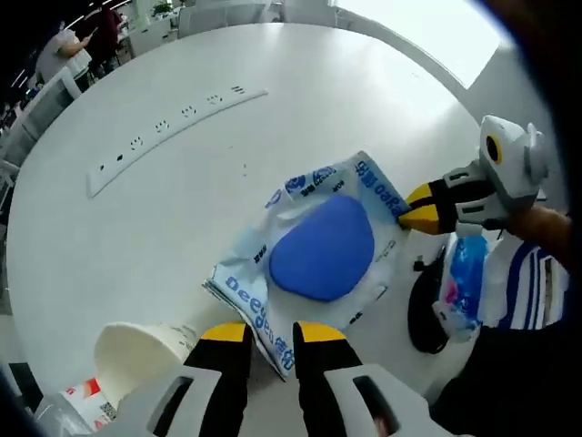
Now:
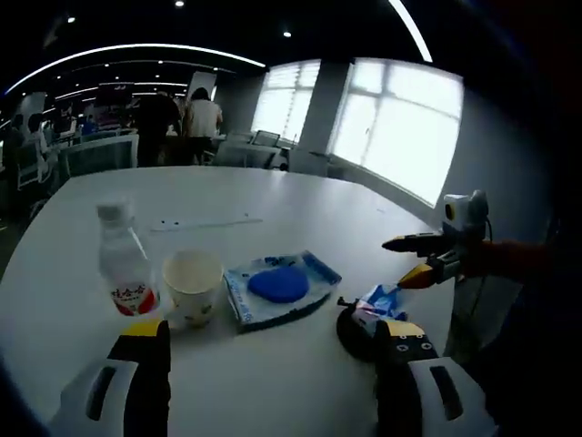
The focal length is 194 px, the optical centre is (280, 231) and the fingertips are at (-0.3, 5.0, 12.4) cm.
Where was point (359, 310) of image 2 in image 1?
[441, 299]
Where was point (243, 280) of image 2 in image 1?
[259, 273]
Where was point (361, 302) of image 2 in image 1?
[445, 277]
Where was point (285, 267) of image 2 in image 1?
[328, 197]
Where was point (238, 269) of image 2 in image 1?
[244, 243]
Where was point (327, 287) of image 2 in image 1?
[397, 237]
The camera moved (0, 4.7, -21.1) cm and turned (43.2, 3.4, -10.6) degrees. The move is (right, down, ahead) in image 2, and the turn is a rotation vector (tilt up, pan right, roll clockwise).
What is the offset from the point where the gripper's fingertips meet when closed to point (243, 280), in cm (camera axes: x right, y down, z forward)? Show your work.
Match in image 1: (259, 273)
Lens distortion: small
With the camera's turn undone = (259, 273) rotated by (-43.2, -3.4, 10.6) degrees = (194, 501)
Disparity in y = 501 - 280 = 221 px
Pixels from centre = 501 - 231 = 270 px
Depth = (focal length · move down - pixels from centre · move ahead) / disparity = (194 · 4.7 - 270 · (-21.1)) / 221 = (911.8 - (-5697)) / 221 = 6608.8 / 221 = 29.9 cm
Right of the camera ≈ -6.0 cm
Down from the camera ≈ 7.8 cm
From the fingertips = (right, down, depth) - fingertips = (-6.0, 7.8, 29.9) - (-0.3, 5.0, 12.4) = (-5.7, 2.8, 17.5) cm
Between the fingers? no
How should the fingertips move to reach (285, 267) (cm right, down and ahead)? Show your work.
Match in image 1: (328, 197)
Lens distortion: small
With the camera's turn undone = (328, 197) rotated by (-43.2, -3.4, 10.6) degrees = (314, 368)
Disparity in y = 368 - 267 = 101 px
Pixels from centre = 368 - 231 = 137 px
Depth = (focal length · move down - pixels from centre · move ahead) / disparity = (194 · 4.7 - 137 · (-21.1)) / 101 = (911.8 - (-2890.7)) / 101 = 3802.5 / 101 = 37.6 cm
Right of the camera ≈ 0.8 cm
Down from the camera ≈ 7.0 cm
From the fingertips = (right, down, depth) - fingertips = (0.8, 7.0, 37.6) - (-0.3, 5.0, 12.4) = (1.1, 2.0, 25.2) cm
Between the fingers? no
